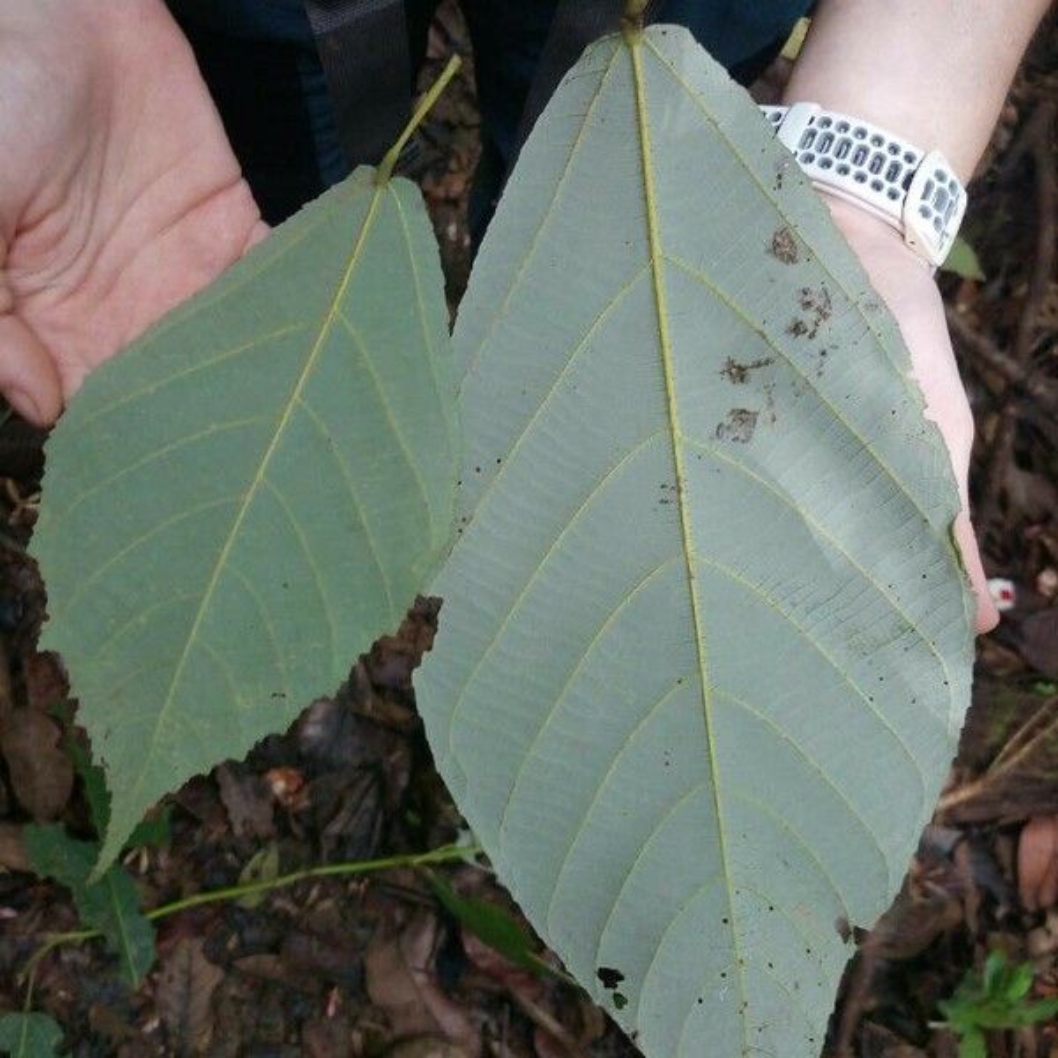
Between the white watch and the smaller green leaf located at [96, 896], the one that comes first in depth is the white watch.
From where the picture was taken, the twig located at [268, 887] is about 77 cm away.
